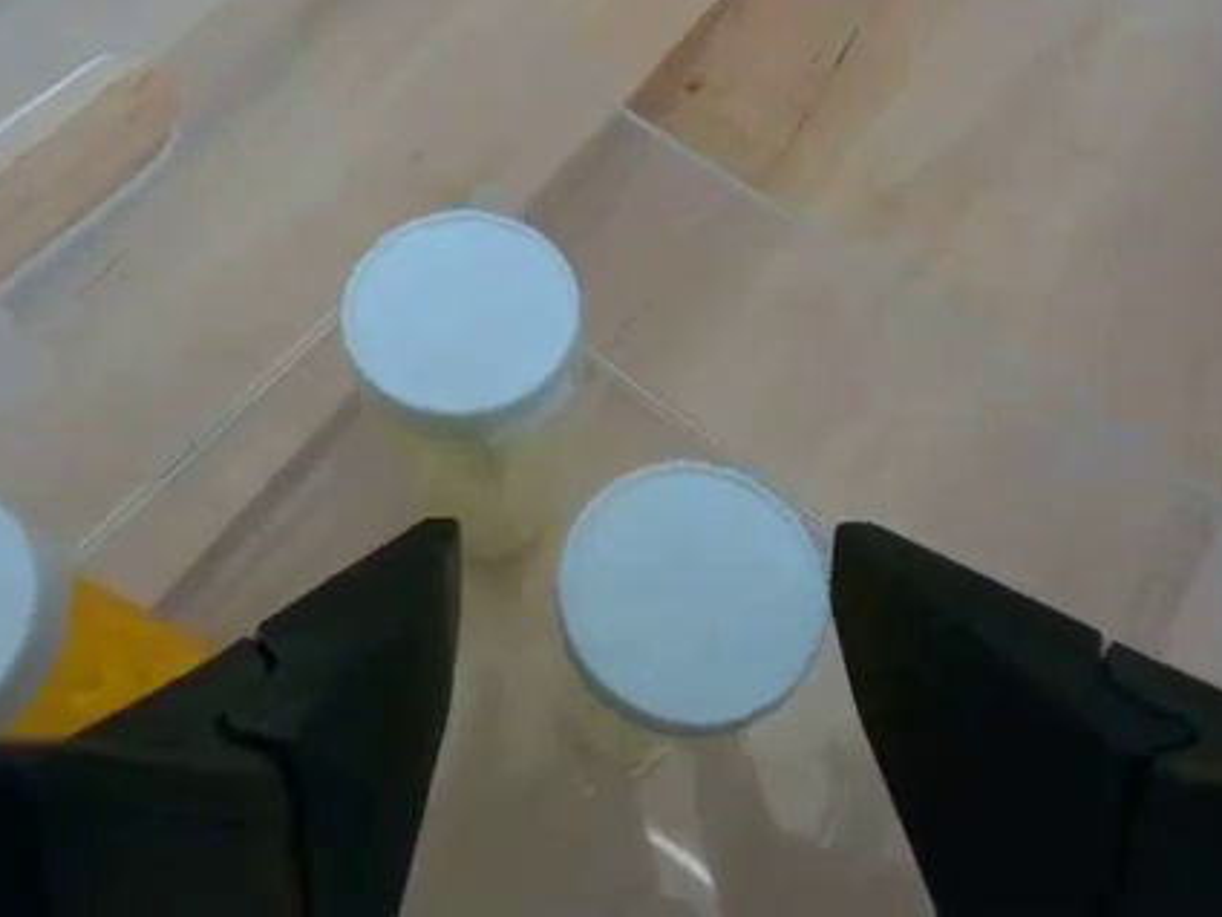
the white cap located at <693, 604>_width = 2.6 centimeters
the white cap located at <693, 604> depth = 9.1 centimeters
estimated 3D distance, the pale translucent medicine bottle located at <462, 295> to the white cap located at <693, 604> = 4.2 centimeters
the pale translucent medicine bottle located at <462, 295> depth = 10.4 centimeters
